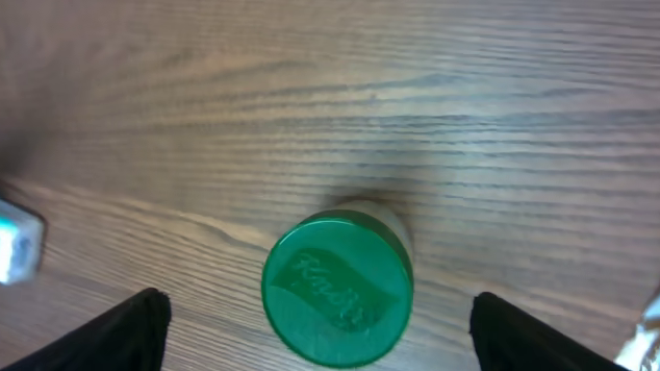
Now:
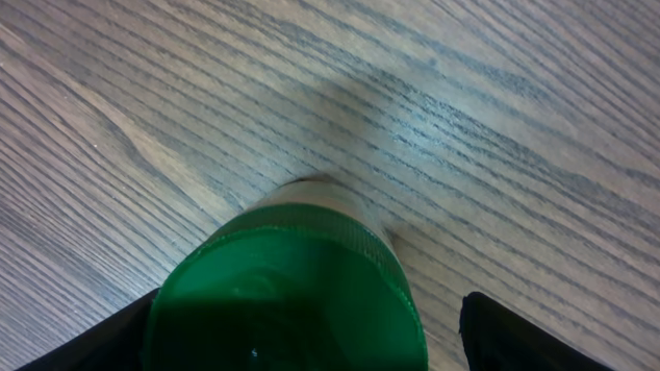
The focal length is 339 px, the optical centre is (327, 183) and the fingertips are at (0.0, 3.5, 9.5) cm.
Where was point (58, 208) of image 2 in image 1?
[202, 292]
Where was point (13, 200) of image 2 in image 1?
[177, 298]
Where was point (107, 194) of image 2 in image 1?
[223, 270]
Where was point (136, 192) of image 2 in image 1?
[239, 261]
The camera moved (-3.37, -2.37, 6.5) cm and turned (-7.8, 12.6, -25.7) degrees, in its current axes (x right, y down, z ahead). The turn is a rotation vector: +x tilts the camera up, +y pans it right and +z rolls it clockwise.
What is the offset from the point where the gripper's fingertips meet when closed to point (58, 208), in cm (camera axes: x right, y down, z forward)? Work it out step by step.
Match in image 1: (202, 292)
Lens distortion: small
Without the rotation = (202, 292) rotated by (7.8, -12.6, 25.7) degrees = (85, 166)
Parallax in y = 166 - 208 = -42 px
Pixels from centre = 166 - 183 = -17 px
Depth = (focal length × move down - pixels from centre × move ahead) / parallax = (339 × (-2.37) - (-17) × 6.5) / (-42) = (-803.43 - (-110.5)) / (-42) = -692.93 / (-42) = 16.5 cm
Right of the camera = (x - centre x) × depth / focal length = (58 - 327) × 16.5 / 339 = -13.1 cm
Down from the camera = (y - centre y) × depth / focal length = (208 - 183) × 16.5 / 339 = 1.2 cm
From the fingertips = (right, down, depth) - fingertips = (-13.1, 1.2, 16.5) - (0.0, 3.5, 9.5) = (-13.1, -2.3, 7.0) cm
Is that point where the fingertips would close? no
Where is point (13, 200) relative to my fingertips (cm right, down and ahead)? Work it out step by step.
Match in image 1: (177, 298)
Lens distortion: small
Without the rotation = (177, 298) rotated by (7.8, -12.6, 25.7) degrees = (53, 161)
Parallax in x = 53 - 13 = 40 px
Pixels from centre = 53 - 327 = -274 px
Depth = (focal length × move right - pixels from centre × move ahead) / parallax = (339 × (-3.37) - (-274) × 6.5) / 40 = (-1142.43 - (-1781)) / 40 = 638.57 / 40 = 16.0 cm
Right of the camera ≈ -15.0 cm
Down from the camera ≈ 0.8 cm
From the fingertips = (right, down, depth) - fingertips = (-15.0, 0.8, 16.0) - (0.0, 3.5, 9.5) = (-15.0, -2.7, 6.5) cm
Is that point where the fingertips would close? no
